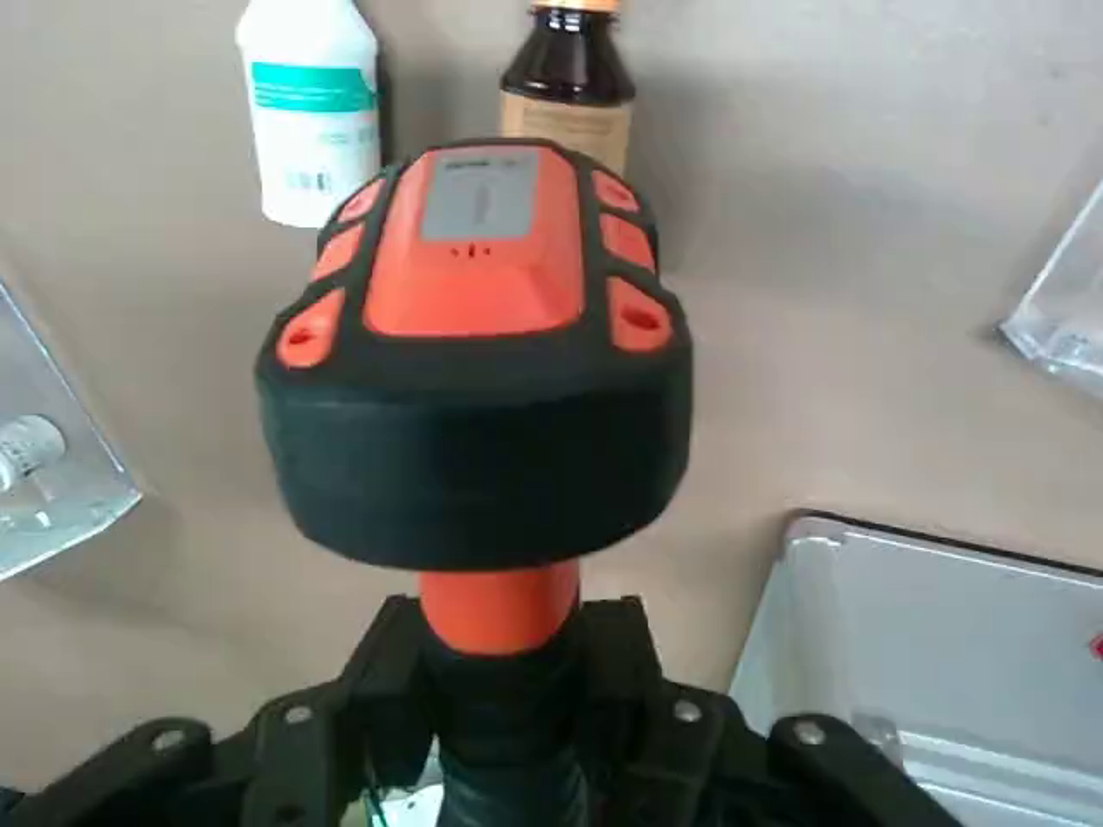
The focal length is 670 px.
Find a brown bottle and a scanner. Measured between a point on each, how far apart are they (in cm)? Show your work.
Brown bottle: pixel (567, 95), depth ≈ 20.5 cm
Scanner: pixel (476, 354), depth ≈ 7.8 cm
Offset across the image ≈ 9.4 cm
Depth offset = 20.5 - 7.8 = 12.7 cm
Straight-line distance = √(offset across the image² + depth offset²) = √(9.4² + 12.7²) = 15.8 cm
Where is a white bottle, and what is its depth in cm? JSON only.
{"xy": [312, 102], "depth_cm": 22.2}
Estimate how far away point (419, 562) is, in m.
0.081
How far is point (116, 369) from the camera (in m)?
0.357
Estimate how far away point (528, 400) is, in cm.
7.3
